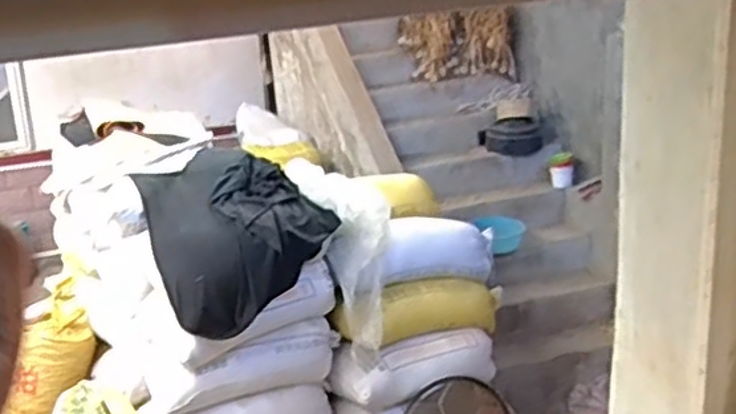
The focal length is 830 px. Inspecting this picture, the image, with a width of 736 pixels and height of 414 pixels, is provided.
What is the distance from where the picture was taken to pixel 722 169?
501 mm

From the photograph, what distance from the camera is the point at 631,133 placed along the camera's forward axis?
2.019 ft

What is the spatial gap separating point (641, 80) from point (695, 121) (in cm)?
4.9

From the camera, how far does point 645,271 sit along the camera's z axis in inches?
24.88

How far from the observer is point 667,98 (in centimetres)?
57.9

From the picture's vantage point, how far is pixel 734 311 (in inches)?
20.46

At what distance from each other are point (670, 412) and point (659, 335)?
5.6 centimetres

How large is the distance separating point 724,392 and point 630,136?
0.601 ft

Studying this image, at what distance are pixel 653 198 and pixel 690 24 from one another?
12.5 centimetres

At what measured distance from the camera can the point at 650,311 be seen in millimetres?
634

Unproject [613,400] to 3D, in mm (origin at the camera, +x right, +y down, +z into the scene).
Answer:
(192, 154, 689)

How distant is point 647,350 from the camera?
2.109 feet

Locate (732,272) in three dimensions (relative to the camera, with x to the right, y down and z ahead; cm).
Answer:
(20.9, 3.8, 51.2)

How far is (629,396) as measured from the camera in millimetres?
672

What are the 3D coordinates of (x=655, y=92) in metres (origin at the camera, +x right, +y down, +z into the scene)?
(0.189, -0.076, 0.585)

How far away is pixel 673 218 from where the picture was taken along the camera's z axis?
59.9cm

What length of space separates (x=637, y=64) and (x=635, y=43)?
0.014 m

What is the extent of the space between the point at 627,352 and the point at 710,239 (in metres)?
0.171
